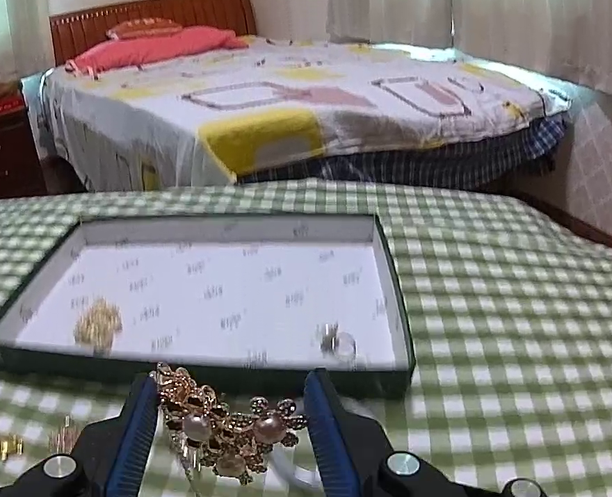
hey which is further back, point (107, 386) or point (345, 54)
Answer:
point (345, 54)
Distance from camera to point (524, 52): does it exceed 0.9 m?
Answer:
yes
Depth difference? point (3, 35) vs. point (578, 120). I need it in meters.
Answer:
~0.37 m
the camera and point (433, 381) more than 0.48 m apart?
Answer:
no
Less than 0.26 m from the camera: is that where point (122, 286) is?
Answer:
no
